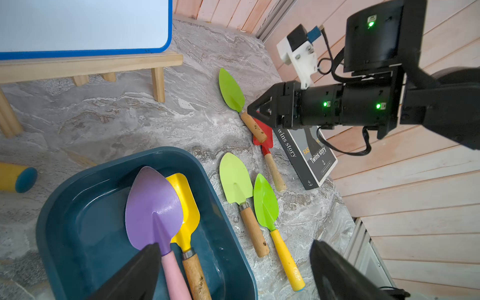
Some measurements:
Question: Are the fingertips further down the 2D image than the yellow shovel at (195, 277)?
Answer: No.

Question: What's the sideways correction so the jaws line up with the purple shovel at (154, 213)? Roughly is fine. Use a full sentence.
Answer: Relative to the jaws, the side-to-side position of the purple shovel at (154, 213) is 11cm to the left.

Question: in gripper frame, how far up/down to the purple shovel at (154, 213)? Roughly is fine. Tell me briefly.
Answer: The gripper should go 8cm down.

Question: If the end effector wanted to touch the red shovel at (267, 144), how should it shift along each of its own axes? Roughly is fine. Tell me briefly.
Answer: Shift 8cm to the right, 9cm down and 34cm forward.

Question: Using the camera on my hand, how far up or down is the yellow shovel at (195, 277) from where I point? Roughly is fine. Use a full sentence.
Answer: The vertical component of the yellow shovel at (195, 277)'s offset from the gripper axis, in the wrist image, is 15cm down.

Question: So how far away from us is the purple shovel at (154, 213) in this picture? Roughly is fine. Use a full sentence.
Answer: From where the picture was taken, the purple shovel at (154, 213) is about 23cm away.

